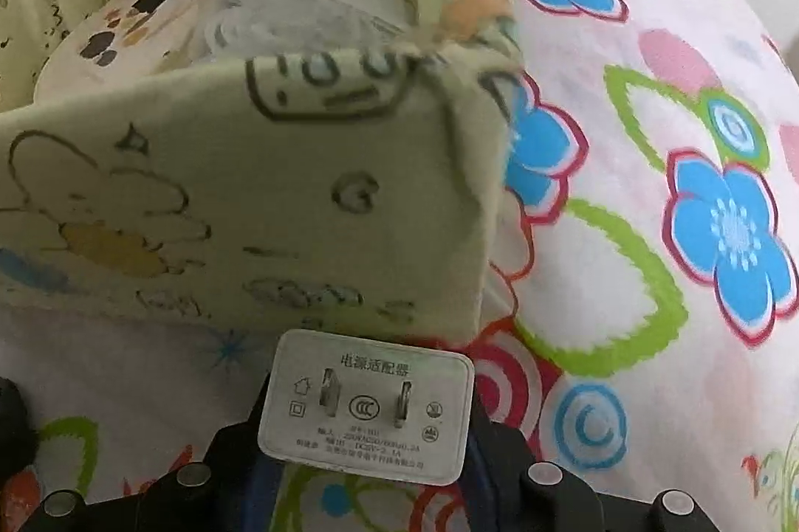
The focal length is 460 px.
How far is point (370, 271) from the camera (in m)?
0.076
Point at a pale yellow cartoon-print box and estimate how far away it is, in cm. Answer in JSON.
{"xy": [331, 190], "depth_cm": 5.4}
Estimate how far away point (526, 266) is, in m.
0.142
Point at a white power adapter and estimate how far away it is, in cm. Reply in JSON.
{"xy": [356, 406], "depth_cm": 8.4}
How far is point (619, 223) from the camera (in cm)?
14.6
